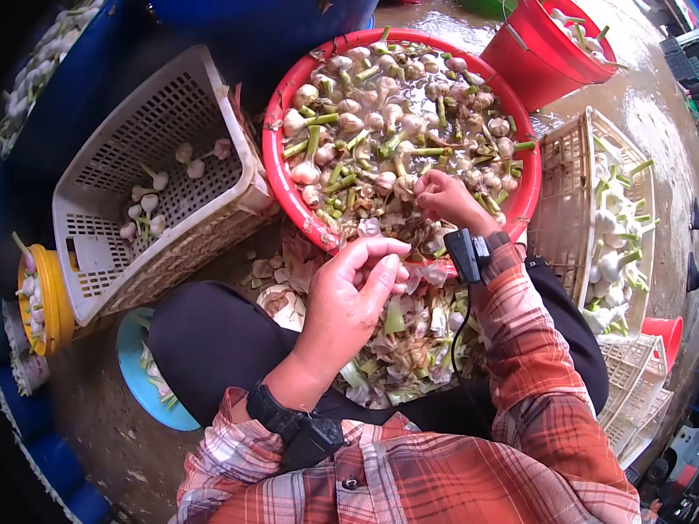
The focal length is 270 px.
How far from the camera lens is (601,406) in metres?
0.21

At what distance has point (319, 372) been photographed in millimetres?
206

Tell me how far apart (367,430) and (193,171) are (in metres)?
0.70

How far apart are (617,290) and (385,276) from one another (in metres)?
0.56

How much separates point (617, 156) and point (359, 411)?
0.83 meters

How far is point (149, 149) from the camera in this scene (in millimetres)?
533

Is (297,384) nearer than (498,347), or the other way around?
(297,384)

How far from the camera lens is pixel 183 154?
1.938ft

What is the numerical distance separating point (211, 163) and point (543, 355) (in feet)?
2.65

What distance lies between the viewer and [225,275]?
64.2cm

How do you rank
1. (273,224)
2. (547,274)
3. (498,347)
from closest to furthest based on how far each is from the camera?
(498,347), (547,274), (273,224)

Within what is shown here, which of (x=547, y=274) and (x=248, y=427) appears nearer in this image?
(x=248, y=427)

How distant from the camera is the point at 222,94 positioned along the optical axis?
1.094ft

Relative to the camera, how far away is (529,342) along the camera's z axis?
248 millimetres

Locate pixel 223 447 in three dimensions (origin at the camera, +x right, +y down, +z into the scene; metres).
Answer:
(-0.133, 0.186, 0.204)

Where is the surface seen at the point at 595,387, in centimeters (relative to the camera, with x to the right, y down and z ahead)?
(32.3, 16.9, 21.5)

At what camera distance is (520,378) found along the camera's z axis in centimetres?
23.0

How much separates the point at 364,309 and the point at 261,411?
131mm

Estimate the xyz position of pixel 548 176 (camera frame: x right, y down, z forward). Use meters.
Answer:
(0.512, -0.228, 0.536)

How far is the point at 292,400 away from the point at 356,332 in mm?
84

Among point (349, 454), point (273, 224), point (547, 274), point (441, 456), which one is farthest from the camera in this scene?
point (273, 224)

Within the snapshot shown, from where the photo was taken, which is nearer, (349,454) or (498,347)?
(349,454)

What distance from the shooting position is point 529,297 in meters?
0.27
